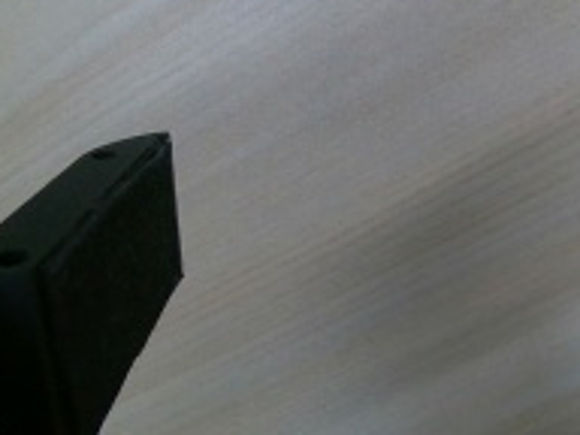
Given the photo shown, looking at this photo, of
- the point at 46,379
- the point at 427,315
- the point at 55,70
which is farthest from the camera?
the point at 55,70

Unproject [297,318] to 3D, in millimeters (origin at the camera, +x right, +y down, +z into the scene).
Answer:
(2, 23, 151)

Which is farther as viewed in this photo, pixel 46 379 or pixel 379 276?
pixel 379 276

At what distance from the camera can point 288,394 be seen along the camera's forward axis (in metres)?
0.15

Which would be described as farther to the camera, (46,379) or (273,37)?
(273,37)

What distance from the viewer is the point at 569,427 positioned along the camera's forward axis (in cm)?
13.5

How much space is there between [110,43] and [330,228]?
0.07m

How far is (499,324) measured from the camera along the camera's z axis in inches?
5.44

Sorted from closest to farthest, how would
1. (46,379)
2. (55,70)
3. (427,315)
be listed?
(46,379) → (427,315) → (55,70)

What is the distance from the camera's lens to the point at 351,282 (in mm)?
147

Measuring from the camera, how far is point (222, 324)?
15.6cm

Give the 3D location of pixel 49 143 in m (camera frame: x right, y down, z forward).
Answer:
(-0.057, -0.018, 0.166)

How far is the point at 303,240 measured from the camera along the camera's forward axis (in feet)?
0.49

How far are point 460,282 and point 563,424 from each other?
0.04 meters

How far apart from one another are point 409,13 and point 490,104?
2.7cm

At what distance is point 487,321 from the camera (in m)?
0.14

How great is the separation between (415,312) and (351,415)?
27mm

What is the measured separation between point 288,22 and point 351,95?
0.073 feet

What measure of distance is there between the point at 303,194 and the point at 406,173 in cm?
2.4

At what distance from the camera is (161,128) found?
158mm

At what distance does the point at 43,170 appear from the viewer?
0.17 meters

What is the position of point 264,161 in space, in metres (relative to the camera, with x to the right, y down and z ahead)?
(-0.005, -0.013, 0.151)

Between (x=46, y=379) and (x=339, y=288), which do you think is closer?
(x=46, y=379)
